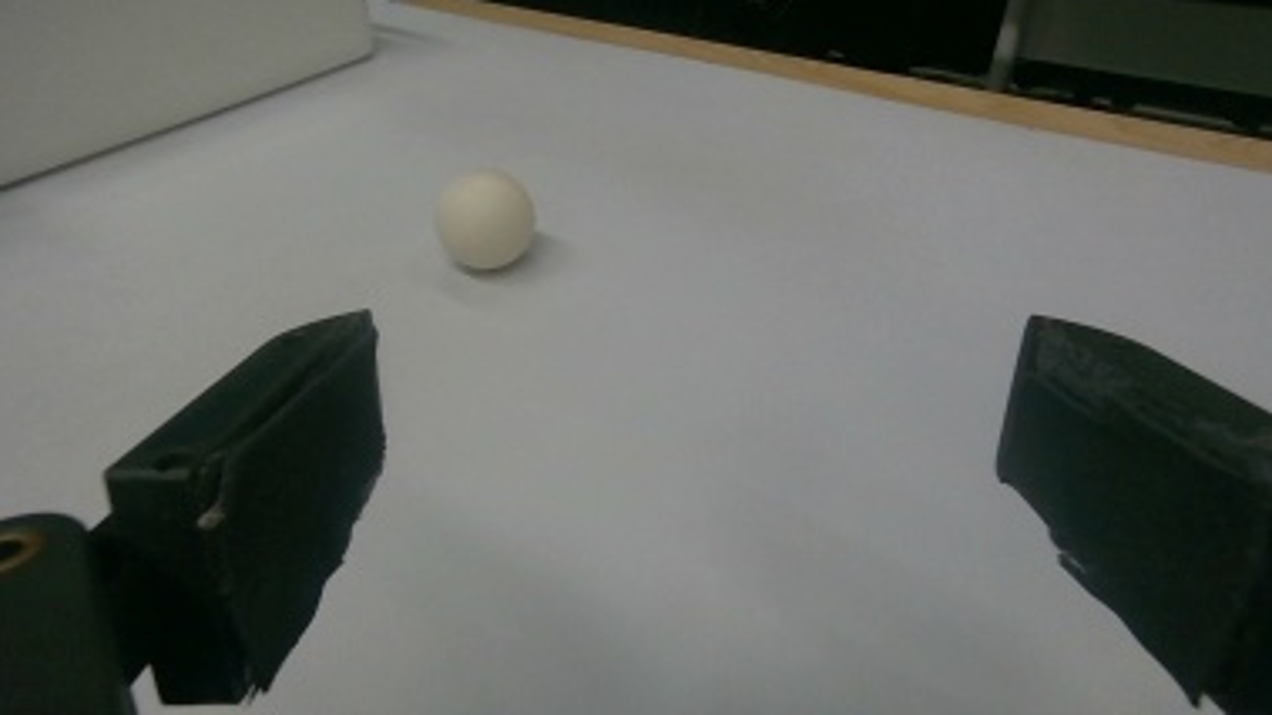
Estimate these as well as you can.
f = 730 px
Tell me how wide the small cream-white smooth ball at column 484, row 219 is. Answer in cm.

3.8 cm.

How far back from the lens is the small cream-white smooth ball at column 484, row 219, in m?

0.281 m.

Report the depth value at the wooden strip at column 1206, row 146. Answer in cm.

38.4 cm.

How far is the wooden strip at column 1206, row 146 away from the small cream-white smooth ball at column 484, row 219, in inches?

15.0 in.

